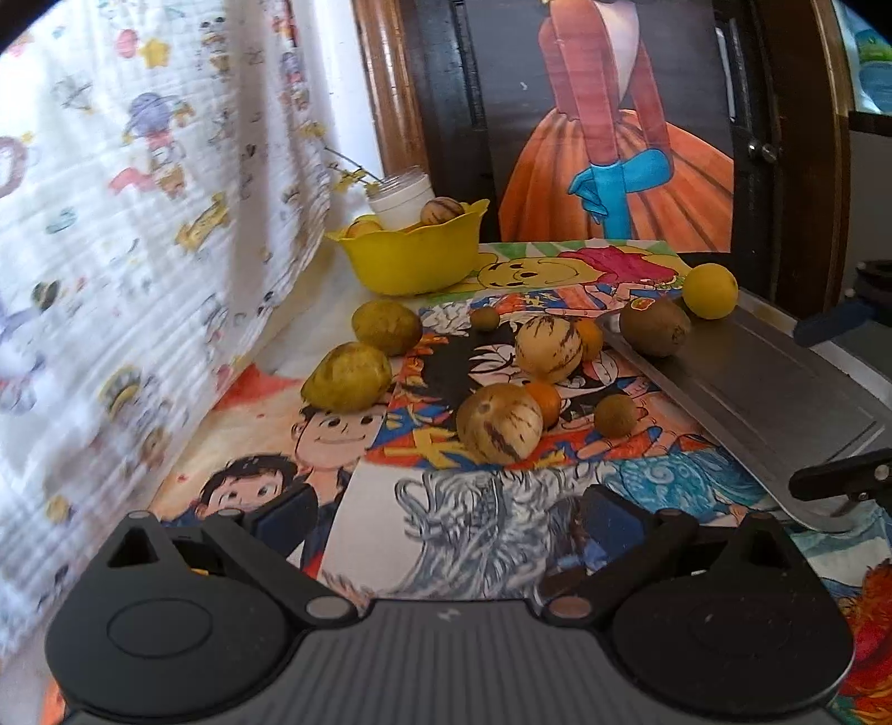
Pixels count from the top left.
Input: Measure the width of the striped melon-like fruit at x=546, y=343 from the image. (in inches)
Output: approximately 2.0 in
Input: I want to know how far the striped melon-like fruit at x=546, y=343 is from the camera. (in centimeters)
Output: approximately 28.8 cm
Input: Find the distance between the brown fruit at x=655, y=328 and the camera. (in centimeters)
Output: approximately 29.4 cm
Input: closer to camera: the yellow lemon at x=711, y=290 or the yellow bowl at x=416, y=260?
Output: the yellow lemon
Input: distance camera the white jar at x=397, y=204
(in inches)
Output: approximately 18.1 in
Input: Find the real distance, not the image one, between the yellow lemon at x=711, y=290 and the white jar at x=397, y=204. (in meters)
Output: approximately 0.359 m
